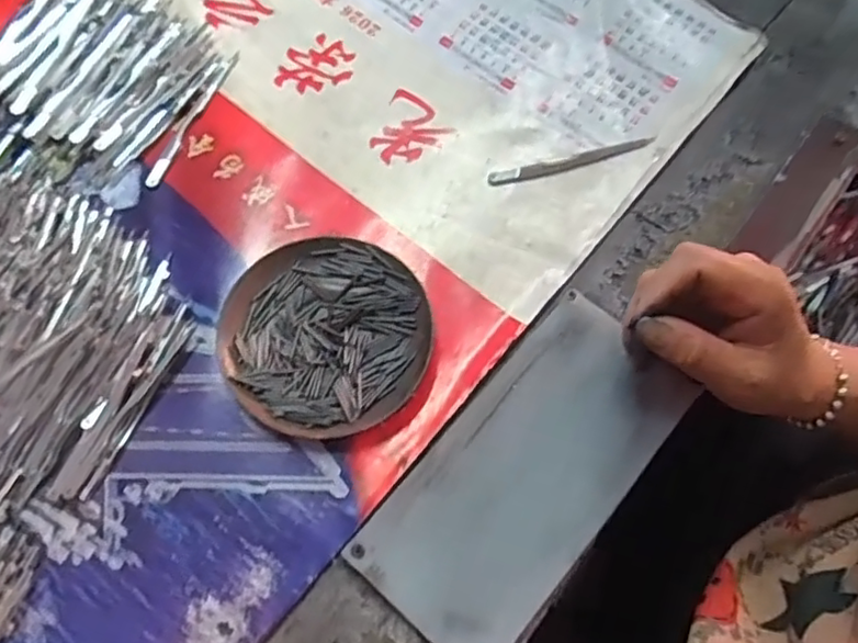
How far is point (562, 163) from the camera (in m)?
0.441
